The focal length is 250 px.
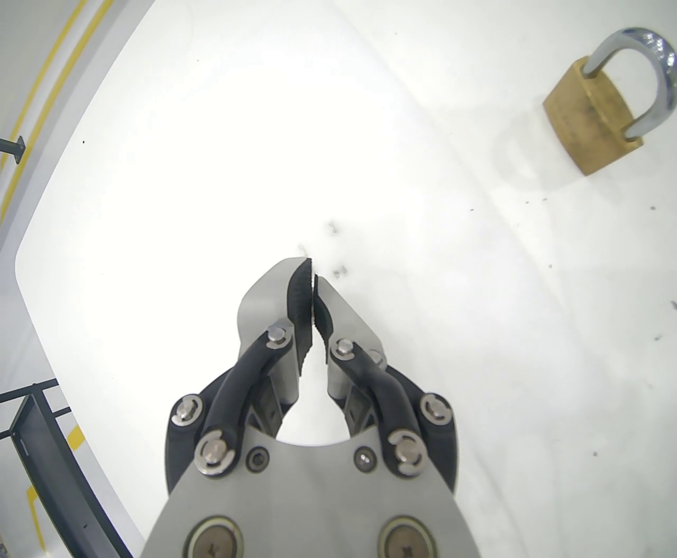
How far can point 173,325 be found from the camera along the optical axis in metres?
0.213

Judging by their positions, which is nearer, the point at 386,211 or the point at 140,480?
the point at 386,211

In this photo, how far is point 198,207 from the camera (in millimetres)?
198

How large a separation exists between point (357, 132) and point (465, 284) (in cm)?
11.3

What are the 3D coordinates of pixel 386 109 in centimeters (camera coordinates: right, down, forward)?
(4.1, -10.5, 15.0)

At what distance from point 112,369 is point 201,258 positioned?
16.2cm

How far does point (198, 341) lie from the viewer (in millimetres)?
205

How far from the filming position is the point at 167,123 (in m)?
0.205

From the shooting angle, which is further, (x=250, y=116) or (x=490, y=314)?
(x=250, y=116)

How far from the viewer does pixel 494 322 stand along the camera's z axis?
0.137 m

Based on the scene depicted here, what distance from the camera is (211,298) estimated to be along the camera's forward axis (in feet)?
0.650

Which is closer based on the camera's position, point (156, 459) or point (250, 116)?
point (250, 116)

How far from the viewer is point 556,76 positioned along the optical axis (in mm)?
122

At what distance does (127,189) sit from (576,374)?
1.165 feet

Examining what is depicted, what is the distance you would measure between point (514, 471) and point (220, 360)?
0.208 meters

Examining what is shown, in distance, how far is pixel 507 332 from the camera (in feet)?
0.445

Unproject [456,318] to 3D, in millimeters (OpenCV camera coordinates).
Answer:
(78, 21, 144)

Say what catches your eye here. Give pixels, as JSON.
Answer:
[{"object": "brass padlock", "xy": [591, 121]}]
